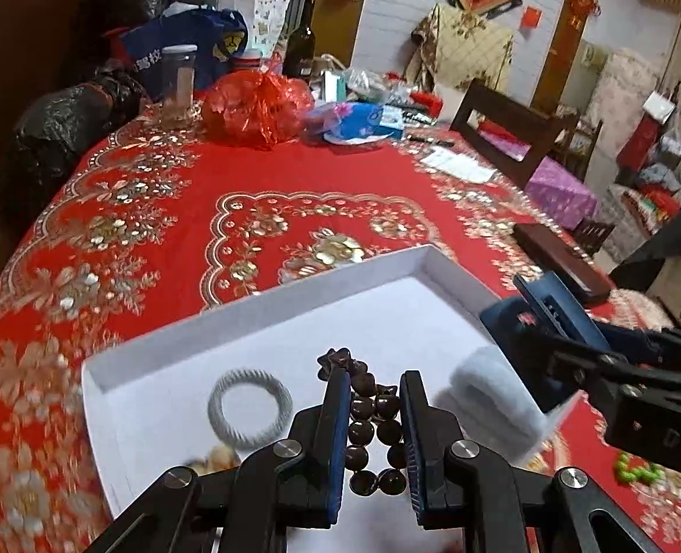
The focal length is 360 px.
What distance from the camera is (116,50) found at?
2.816ft

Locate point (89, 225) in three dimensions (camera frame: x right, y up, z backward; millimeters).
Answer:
(-317, 69, -369)

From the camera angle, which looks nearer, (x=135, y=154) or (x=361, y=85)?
(x=135, y=154)

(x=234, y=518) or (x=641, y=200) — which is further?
(x=641, y=200)

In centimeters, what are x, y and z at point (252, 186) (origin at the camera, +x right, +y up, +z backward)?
(-12.4, 12.7, -48.3)

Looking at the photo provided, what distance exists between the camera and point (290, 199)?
46.5cm

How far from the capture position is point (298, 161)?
57.1 cm

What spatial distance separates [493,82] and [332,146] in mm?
2721

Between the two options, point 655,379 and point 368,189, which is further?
point 368,189

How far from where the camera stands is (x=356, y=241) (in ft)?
1.344

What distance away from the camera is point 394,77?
98.86 inches

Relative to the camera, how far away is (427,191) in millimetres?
556

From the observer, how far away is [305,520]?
0.196ft

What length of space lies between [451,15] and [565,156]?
5.412ft

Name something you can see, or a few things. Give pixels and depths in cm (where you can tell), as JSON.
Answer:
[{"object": "grey hair ring", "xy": [250, 406]}, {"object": "dark brown bead bracelet", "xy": [371, 427]}, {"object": "pale fluffy band", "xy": [494, 400]}, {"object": "white tray", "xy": [283, 307], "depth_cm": 29.3}, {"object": "green bead bracelet", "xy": [633, 466]}]

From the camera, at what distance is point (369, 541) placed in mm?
169

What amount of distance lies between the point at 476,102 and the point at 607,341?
39.06 inches

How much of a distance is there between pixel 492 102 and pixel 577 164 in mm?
2732
